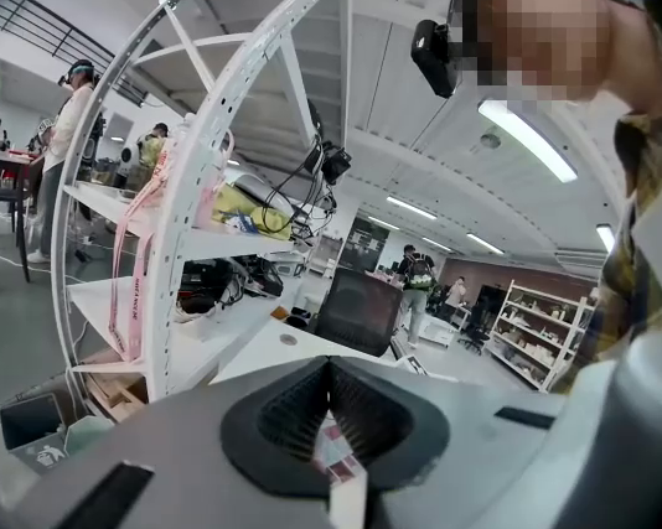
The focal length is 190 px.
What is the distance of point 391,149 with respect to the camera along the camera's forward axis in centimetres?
257.4

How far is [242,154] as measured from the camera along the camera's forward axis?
104.1 centimetres

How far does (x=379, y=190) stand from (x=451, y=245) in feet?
7.827

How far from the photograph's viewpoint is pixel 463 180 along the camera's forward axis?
2.582 meters

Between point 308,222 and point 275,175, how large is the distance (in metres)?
0.515

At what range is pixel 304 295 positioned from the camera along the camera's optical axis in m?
2.246

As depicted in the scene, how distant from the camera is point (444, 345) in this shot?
3.300 m

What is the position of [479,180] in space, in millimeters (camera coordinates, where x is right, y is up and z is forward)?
(2390, 1356, 2427)

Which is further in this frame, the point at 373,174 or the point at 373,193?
the point at 373,193

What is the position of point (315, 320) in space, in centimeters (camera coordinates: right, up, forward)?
(-9.1, -33.1, 107.7)

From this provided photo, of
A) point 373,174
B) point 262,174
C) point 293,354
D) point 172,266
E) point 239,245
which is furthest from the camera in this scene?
point 373,174

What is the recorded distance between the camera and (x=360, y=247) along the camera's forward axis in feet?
15.072

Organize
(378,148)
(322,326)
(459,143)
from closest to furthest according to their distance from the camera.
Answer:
1. (322,326)
2. (459,143)
3. (378,148)

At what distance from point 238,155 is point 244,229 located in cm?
87.9

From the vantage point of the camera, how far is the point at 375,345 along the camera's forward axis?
3.636 feet

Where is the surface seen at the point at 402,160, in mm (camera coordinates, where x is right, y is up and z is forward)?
(1125, 1635, 2629)

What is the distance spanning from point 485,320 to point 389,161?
452.1cm

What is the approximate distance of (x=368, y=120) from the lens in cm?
225.1

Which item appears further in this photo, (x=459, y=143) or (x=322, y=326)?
(x=459, y=143)

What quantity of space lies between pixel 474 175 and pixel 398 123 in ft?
4.806

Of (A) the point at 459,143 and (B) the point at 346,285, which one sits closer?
(B) the point at 346,285

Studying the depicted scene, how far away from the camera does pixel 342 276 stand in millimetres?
1235

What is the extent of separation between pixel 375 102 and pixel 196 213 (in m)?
2.582
